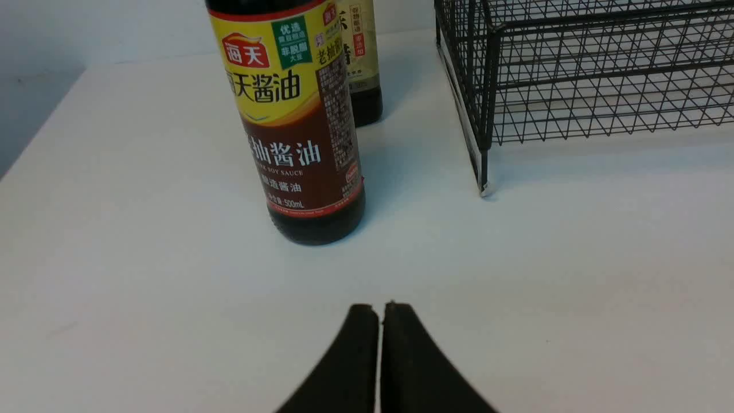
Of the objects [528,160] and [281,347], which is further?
[528,160]

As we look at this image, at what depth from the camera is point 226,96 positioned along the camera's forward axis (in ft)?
1.642

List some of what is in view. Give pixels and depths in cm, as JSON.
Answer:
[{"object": "red-necked bottle", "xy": [303, 132], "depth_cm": 28.2}]

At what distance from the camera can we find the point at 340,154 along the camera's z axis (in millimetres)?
305

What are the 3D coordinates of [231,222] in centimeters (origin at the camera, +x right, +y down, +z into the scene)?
(-9.8, 0.7, 36.8)

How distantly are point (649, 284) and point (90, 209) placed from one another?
0.384 metres

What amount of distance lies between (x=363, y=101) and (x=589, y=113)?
0.597 ft

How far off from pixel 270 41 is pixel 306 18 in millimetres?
20

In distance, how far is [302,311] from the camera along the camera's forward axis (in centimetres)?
30.6

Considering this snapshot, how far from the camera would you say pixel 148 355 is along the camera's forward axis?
0.294 metres

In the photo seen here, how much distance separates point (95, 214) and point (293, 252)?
0.164 meters

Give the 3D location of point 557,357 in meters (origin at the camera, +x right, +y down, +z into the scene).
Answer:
(0.096, 0.074, 0.267)

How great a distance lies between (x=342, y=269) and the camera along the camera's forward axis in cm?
32.6

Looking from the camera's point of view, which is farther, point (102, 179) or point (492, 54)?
point (102, 179)

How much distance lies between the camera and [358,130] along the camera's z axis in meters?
0.438

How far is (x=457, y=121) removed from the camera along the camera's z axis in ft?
1.422

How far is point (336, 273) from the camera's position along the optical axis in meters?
0.324

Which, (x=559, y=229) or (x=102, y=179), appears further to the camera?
(x=102, y=179)
